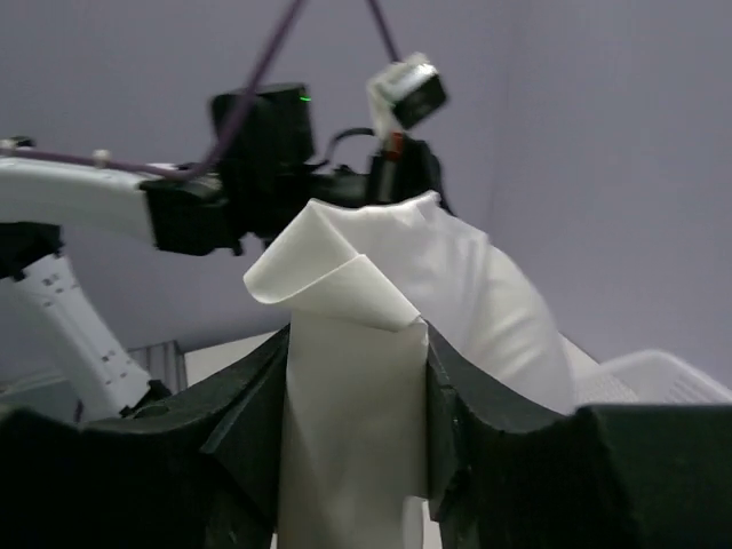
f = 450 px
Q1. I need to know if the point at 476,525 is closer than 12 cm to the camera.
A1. yes

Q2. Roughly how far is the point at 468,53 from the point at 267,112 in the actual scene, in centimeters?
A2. roughly 67.0 cm

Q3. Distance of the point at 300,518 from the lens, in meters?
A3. It's about 0.108 m away.

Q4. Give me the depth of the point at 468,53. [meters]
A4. Approximately 0.840 m.

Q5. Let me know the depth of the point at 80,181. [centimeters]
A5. Around 35.7 cm.

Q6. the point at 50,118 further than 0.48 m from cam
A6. yes

